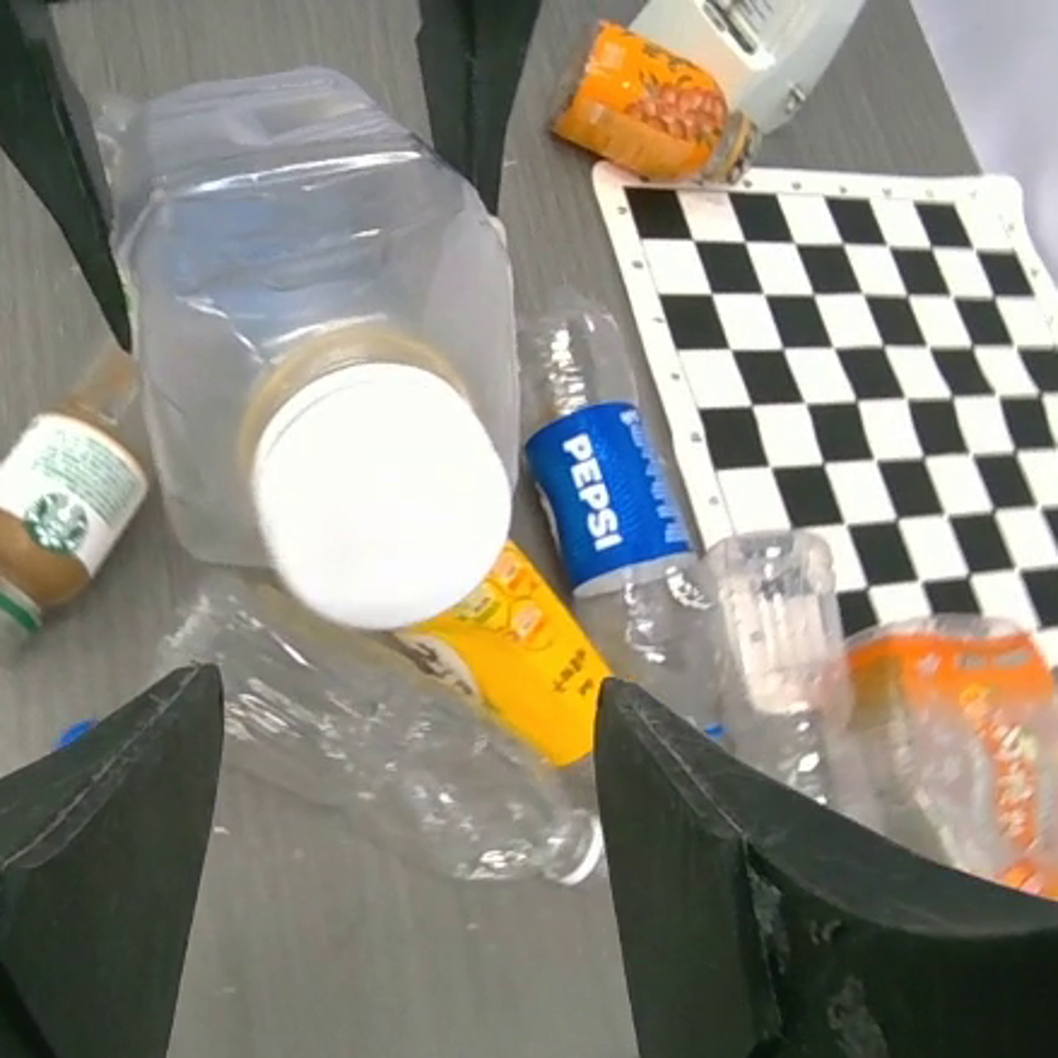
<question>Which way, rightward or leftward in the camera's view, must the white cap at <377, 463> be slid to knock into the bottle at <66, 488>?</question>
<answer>Leftward.</answer>
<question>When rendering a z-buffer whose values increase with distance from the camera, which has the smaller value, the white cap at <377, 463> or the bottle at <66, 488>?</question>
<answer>The white cap.</answer>
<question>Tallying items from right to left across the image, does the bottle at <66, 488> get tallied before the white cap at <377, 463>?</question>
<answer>No.</answer>
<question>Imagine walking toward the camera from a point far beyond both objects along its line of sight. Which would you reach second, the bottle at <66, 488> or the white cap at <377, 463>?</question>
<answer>The white cap.</answer>
